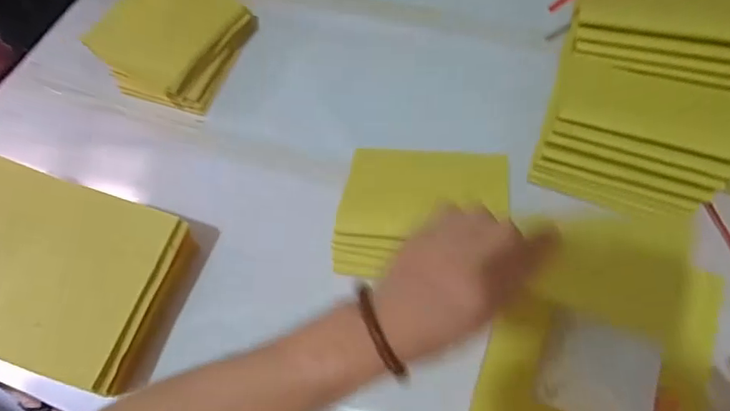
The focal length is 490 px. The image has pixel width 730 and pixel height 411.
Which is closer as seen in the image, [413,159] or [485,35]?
[413,159]

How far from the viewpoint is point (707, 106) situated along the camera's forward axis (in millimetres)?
473

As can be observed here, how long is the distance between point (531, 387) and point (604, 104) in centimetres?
32.2

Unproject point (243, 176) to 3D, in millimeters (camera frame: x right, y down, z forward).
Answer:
(-153, -38, 624)

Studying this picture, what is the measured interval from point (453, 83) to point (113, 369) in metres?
0.515

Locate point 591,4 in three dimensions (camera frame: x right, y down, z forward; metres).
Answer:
(0.272, -0.242, 0.573)

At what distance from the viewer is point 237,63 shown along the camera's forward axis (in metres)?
0.639

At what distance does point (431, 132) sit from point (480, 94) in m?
0.084

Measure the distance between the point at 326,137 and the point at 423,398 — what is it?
35.2 cm

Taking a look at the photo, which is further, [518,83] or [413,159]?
[518,83]

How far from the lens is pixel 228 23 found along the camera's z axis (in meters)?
0.638

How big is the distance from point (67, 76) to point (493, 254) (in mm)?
645

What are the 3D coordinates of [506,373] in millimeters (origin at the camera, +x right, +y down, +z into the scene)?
(107, 126, 375)

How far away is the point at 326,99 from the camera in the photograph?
2.189 feet

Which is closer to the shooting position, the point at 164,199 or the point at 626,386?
the point at 626,386

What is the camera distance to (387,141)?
2.211 ft

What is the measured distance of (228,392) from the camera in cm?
28.0

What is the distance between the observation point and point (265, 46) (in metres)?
0.647

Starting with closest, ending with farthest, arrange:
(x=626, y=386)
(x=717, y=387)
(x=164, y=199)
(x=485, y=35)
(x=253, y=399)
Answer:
(x=253, y=399) < (x=626, y=386) < (x=717, y=387) < (x=164, y=199) < (x=485, y=35)

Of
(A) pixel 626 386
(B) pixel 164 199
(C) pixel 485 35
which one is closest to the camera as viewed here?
(A) pixel 626 386

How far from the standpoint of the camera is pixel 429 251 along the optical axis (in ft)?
0.938

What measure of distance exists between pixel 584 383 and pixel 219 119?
0.497 m

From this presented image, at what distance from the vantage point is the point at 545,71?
0.626 metres
